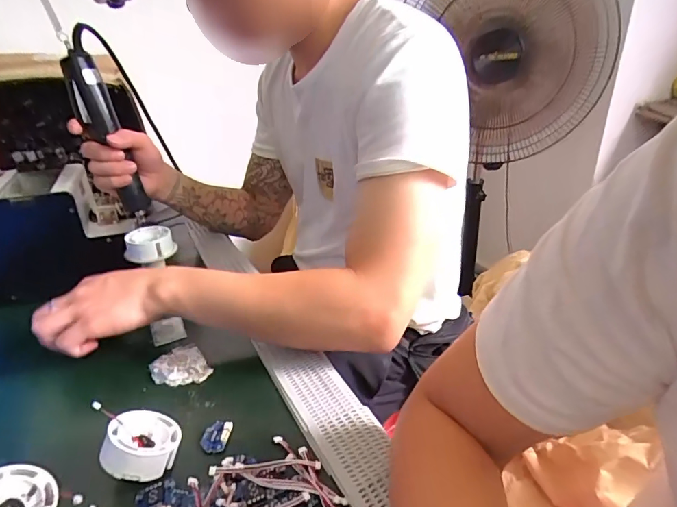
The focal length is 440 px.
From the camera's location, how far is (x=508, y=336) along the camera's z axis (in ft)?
0.792

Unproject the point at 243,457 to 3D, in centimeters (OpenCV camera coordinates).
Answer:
(-7.6, 16.4, 35.1)

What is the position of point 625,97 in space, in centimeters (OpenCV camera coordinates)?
(85.9, -46.6, 130.1)

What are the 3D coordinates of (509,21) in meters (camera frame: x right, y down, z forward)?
(0.385, -0.522, 0.980)

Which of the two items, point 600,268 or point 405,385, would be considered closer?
point 600,268

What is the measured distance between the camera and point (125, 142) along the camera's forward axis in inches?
21.34

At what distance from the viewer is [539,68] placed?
1.026 m

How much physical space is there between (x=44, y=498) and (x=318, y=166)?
0.439 metres

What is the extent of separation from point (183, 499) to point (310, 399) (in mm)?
129

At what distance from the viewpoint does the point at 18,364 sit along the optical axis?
468 mm

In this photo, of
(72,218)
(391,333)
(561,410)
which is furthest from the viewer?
(72,218)

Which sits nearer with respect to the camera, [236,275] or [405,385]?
[236,275]

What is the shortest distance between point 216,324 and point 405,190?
23.3 centimetres

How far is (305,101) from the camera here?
0.574 metres

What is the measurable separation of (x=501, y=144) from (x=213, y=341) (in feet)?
2.842

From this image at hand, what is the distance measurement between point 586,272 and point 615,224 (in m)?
0.025

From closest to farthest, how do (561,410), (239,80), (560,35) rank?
(561,410), (239,80), (560,35)

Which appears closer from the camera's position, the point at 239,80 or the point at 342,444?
the point at 342,444

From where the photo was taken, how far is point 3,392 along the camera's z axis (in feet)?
1.444

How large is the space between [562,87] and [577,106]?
0.096 metres

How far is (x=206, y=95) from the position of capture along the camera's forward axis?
2.735 ft

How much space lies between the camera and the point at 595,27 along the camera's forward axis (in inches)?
40.84

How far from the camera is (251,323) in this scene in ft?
1.421
